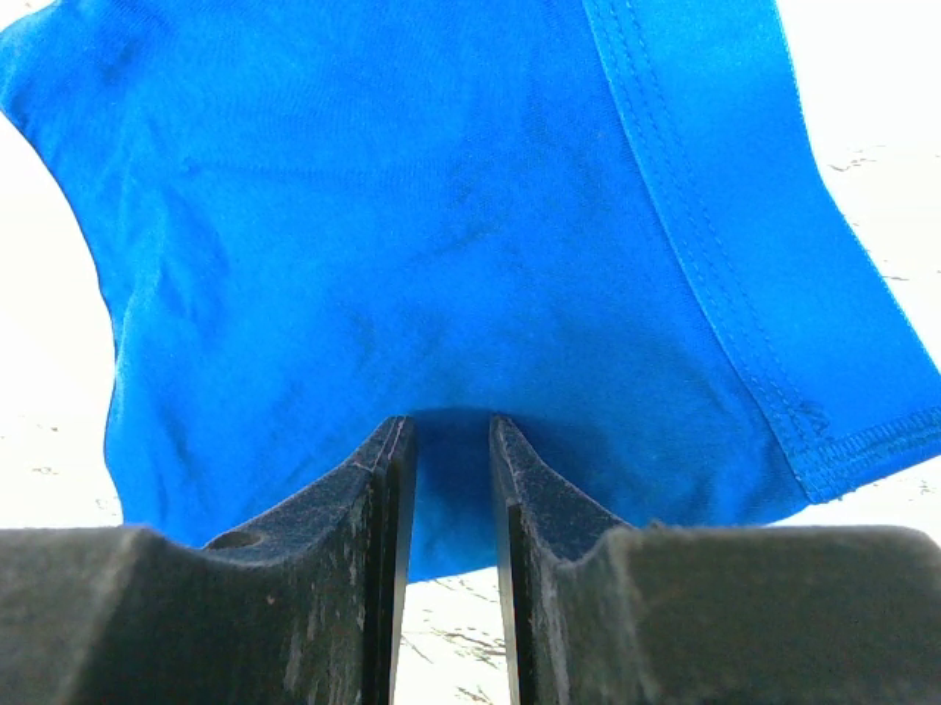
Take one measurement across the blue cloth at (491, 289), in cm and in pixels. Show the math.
Physical size ≈ 20.2 cm
Opposite edges: (102, 289), (885, 289)
Apparent size = 885 - 102 = 783 px
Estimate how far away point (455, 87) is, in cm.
12.5
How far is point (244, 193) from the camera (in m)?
0.148
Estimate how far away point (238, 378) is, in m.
0.163
